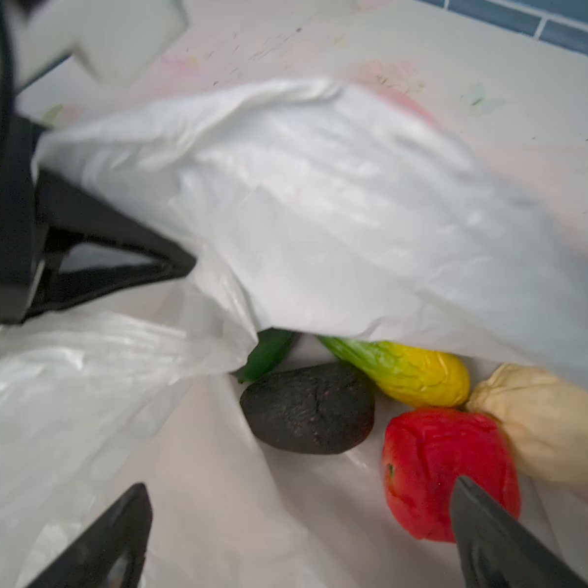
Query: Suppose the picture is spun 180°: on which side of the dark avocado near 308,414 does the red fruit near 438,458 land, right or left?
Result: left
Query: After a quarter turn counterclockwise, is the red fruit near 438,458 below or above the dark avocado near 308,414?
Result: above
